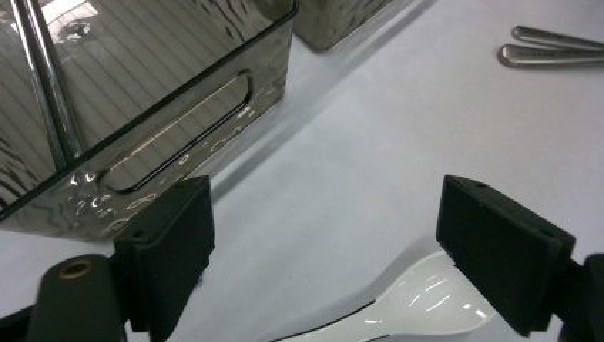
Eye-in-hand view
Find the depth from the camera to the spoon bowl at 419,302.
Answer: 17.8 centimeters
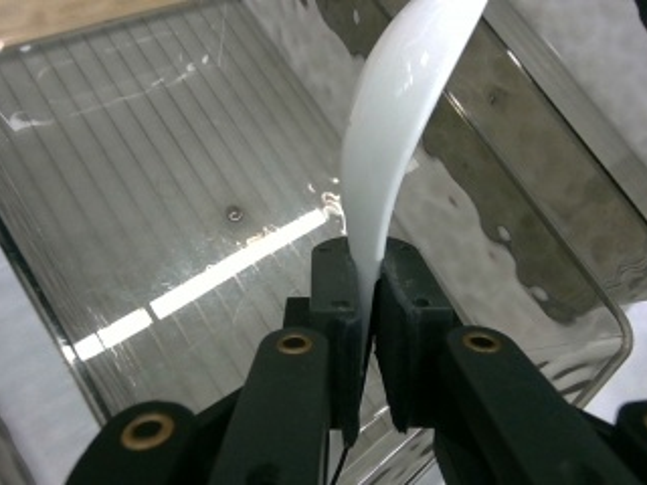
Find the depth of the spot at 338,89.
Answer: 22.3 centimeters
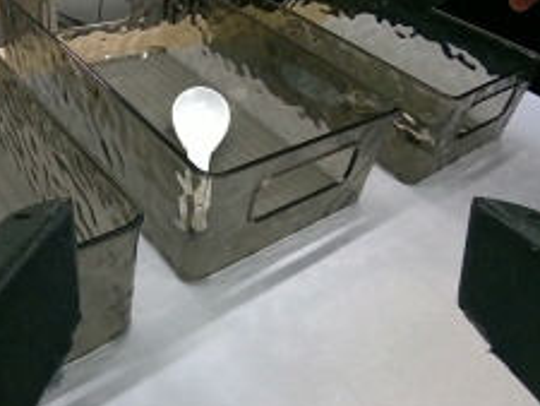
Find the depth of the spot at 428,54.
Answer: 51.1 centimeters
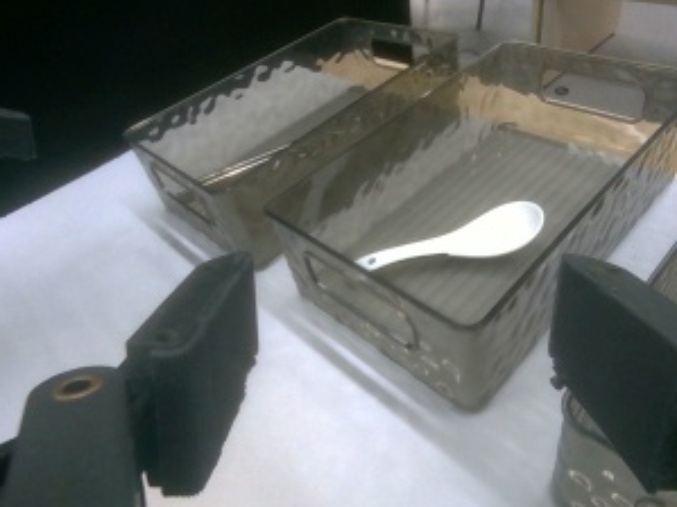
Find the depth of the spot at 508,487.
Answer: 22.7 centimeters
